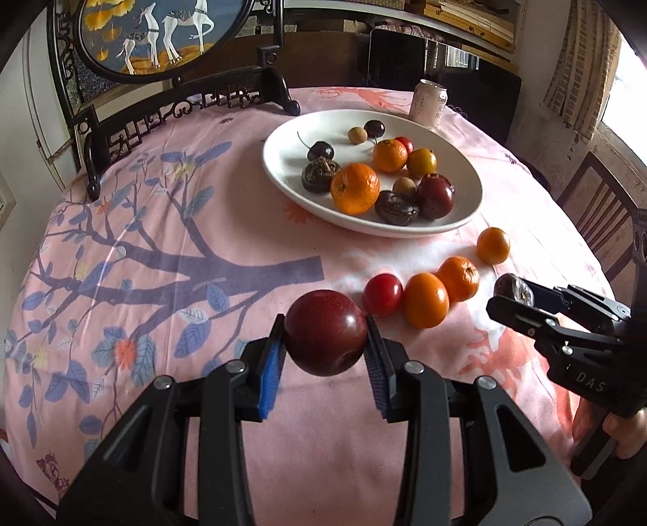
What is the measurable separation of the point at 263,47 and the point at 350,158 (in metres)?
0.293

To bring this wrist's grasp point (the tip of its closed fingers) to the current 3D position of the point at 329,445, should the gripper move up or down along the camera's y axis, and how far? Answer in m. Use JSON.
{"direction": "down", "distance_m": 0.081}

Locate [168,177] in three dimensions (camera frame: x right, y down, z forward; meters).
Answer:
(-0.201, -0.104, 0.266)

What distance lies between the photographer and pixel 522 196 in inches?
11.54

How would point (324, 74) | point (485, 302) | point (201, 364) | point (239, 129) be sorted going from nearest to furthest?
1. point (201, 364)
2. point (485, 302)
3. point (239, 129)
4. point (324, 74)

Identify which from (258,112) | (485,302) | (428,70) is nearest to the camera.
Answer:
(485,302)

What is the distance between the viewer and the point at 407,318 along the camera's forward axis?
17.0cm

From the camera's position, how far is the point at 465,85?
1.376m

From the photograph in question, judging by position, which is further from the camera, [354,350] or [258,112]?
[258,112]

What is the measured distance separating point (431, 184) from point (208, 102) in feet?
1.299

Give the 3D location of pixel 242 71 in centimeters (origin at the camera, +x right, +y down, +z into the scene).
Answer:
(-14.4, -33.0, 33.6)

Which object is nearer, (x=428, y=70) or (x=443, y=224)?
(x=443, y=224)

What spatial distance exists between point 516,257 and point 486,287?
7.3 cm

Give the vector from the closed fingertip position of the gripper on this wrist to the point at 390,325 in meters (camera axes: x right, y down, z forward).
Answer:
(0.049, 0.016, 0.042)

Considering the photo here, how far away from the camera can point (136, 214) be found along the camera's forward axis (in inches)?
9.05

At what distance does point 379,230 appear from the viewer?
0.603ft

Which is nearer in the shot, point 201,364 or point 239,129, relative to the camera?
point 201,364

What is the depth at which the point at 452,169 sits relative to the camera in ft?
0.922

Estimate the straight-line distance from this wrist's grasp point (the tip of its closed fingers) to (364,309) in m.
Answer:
0.057

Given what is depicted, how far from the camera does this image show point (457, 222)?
7.49 inches

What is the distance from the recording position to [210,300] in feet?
0.574

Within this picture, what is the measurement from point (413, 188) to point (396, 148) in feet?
0.196

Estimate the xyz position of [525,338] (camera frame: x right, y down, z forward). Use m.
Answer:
(0.184, 0.075, 0.163)

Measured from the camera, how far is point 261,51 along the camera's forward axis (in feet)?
1.065

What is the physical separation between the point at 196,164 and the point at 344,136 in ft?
0.678

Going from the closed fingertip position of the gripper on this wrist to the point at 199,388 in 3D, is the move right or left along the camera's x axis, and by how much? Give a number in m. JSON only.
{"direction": "left", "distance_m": 0.042}

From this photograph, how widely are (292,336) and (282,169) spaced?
0.660ft
